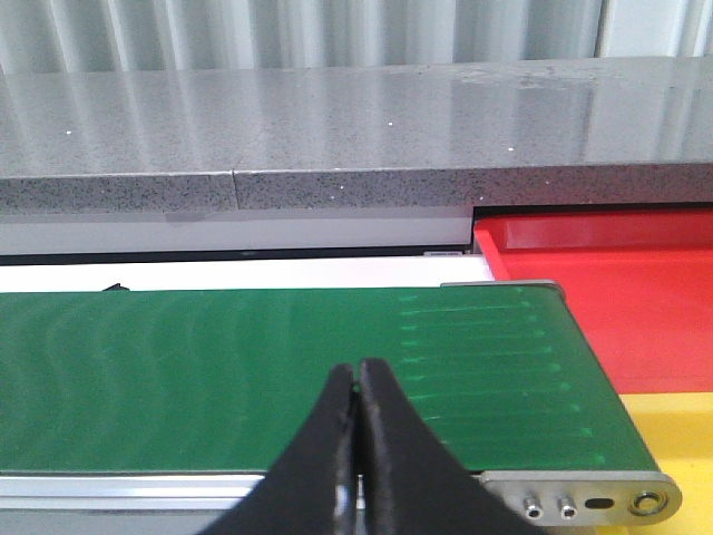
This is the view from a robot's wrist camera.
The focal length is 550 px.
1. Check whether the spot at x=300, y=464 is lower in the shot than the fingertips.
Yes
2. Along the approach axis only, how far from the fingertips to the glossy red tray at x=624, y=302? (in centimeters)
32.3
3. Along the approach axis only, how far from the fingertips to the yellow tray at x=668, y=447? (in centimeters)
15.9
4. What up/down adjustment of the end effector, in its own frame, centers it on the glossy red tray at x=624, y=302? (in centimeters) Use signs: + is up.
-12.9
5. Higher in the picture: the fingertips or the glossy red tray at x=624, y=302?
The glossy red tray at x=624, y=302
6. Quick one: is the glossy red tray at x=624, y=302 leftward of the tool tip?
No
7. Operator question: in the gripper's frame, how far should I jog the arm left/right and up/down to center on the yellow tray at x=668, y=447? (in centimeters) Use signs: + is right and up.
17.5, -14.2
